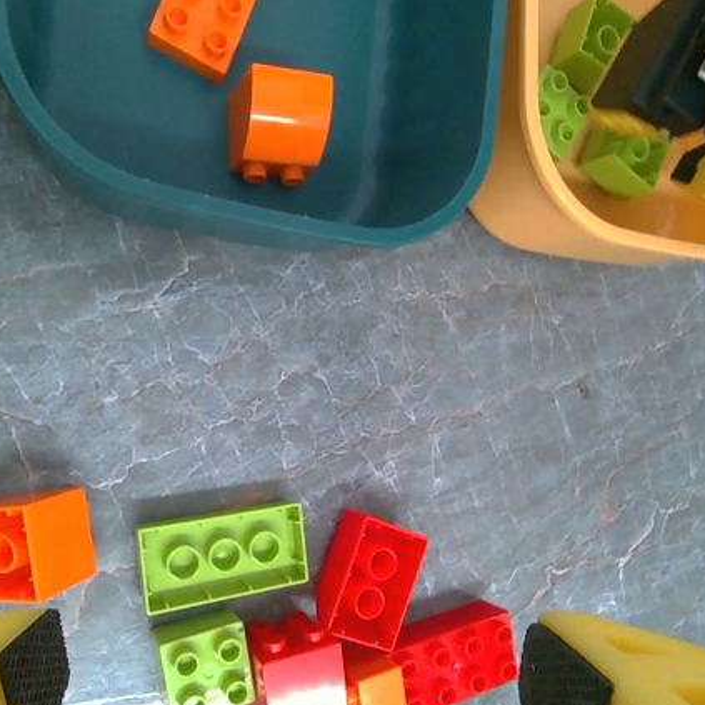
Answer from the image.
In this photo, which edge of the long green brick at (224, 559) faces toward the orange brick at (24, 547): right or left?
left
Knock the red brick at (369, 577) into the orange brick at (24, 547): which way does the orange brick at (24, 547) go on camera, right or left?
left
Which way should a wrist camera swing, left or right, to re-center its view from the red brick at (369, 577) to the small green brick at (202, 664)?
left
